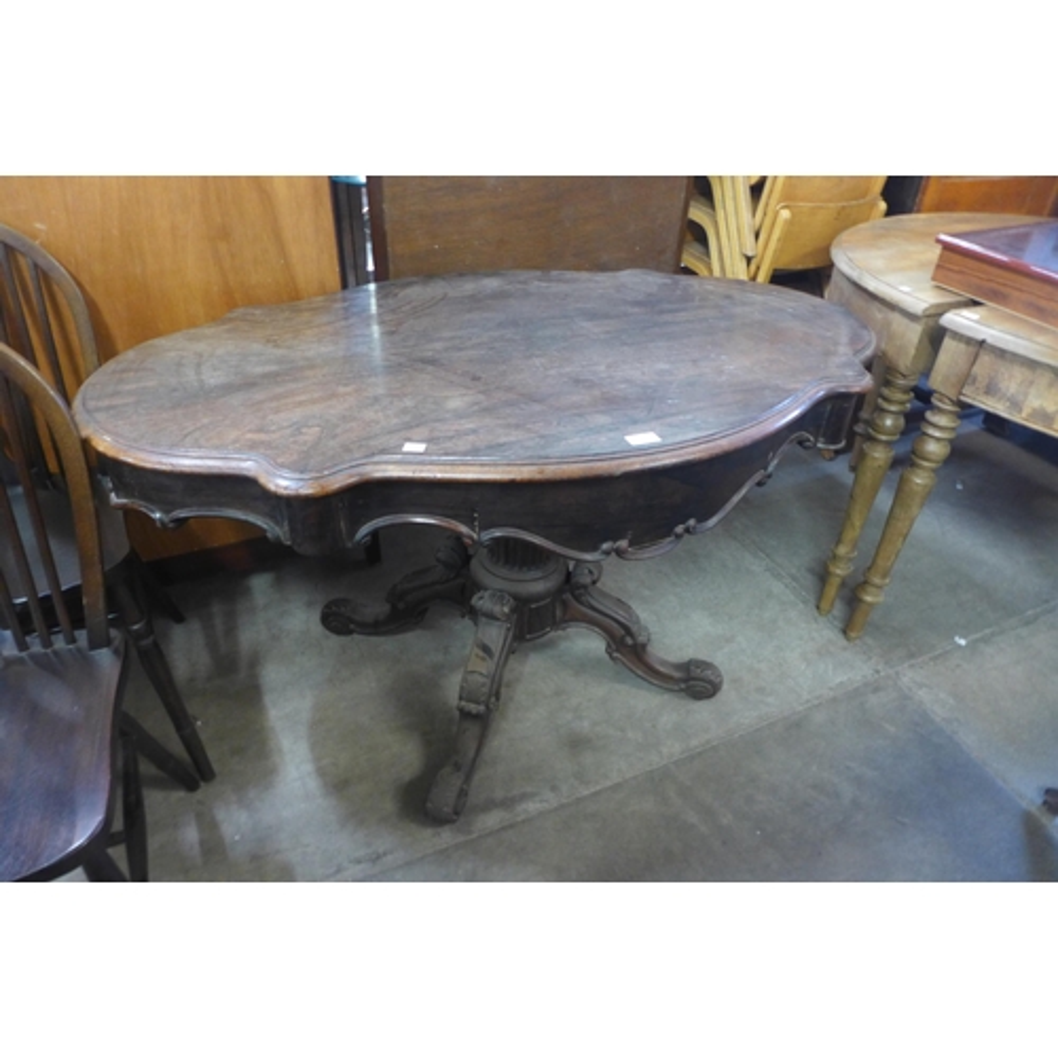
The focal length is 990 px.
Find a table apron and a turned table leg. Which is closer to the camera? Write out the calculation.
Table apron: at (487, 502), depth ≈ 145.5 cm
Turned table leg: at (868, 477), depth ≈ 220.1 cm
Depths: 145.5 < 220.1
Closer to the camera: table apron
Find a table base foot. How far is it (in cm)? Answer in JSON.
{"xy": [504, 623], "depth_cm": 200.2}
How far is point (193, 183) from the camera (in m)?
1.95
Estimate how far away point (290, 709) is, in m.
2.14
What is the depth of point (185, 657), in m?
2.26
